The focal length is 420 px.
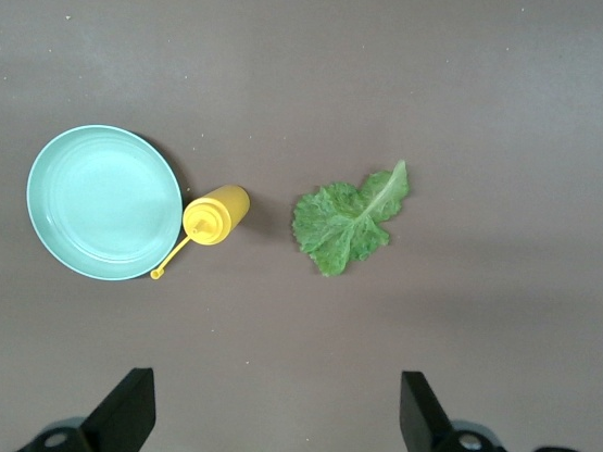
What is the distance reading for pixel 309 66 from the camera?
513 mm

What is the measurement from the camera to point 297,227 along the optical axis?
54.9 cm

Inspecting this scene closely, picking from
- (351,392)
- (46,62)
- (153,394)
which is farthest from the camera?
(351,392)

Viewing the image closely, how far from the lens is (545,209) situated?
0.537 metres

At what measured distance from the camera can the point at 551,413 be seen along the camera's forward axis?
0.597 meters

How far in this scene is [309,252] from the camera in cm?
55.5

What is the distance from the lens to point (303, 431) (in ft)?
2.030

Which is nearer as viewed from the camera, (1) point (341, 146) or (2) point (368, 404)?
(1) point (341, 146)

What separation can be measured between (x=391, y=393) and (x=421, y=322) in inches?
4.61

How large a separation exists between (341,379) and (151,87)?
0.468 meters

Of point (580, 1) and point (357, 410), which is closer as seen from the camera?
point (580, 1)

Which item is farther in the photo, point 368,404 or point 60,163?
point 368,404

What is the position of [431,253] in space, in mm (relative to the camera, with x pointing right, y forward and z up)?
(173, 556, -37)

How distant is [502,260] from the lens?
0.554 meters

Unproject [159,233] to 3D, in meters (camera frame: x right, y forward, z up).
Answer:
(-0.185, 0.551, -0.009)

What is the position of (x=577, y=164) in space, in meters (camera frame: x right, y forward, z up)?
(0.351, 0.524, 0.078)

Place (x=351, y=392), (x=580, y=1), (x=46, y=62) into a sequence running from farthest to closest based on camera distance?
(x=351, y=392), (x=46, y=62), (x=580, y=1)

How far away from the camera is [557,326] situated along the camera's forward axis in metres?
0.570

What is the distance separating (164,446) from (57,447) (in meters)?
0.616

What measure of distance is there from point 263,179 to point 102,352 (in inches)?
13.48

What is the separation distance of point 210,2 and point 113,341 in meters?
0.470

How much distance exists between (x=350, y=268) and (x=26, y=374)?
0.496 meters

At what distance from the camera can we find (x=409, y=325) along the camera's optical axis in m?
0.578
